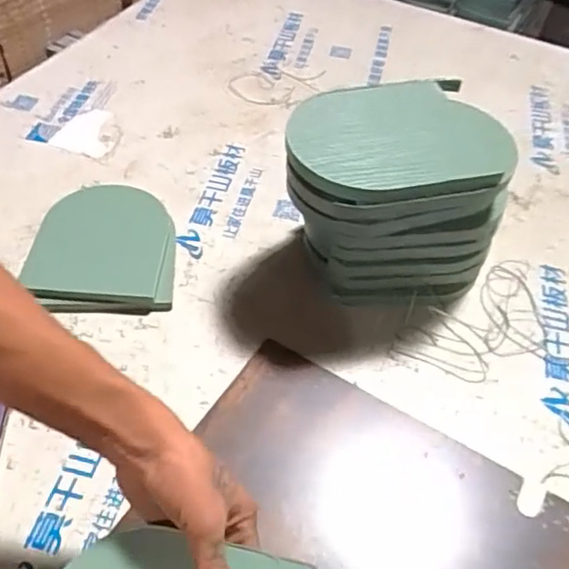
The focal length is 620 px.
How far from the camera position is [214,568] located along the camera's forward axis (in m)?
0.384

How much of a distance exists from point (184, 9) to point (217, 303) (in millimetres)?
636

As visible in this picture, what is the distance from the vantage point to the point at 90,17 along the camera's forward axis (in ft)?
4.649

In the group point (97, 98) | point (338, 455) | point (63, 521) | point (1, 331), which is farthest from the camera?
point (97, 98)

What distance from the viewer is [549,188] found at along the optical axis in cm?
83.7

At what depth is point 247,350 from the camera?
64.3cm

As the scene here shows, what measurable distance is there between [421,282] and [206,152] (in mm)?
358

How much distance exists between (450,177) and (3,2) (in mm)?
1168

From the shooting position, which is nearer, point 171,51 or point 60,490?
point 60,490

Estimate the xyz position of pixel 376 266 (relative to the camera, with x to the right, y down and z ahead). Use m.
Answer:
(0.093, -0.018, 0.631)

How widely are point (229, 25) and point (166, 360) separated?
675mm

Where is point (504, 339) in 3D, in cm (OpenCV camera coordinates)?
(23.3, 5.9, 66.1)

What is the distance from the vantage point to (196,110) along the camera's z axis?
0.912m

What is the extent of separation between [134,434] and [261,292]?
31.5 cm

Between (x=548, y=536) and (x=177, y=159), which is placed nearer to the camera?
(x=548, y=536)

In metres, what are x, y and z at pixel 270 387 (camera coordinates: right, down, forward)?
(-0.014, 0.102, 0.612)

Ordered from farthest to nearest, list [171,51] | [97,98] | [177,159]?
[171,51]
[97,98]
[177,159]

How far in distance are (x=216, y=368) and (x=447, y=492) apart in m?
0.247

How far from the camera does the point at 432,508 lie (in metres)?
0.540

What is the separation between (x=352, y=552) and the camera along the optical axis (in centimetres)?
51.3

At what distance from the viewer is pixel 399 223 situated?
566 millimetres

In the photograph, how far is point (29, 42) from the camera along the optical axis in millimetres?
1368

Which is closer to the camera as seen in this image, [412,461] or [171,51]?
[412,461]
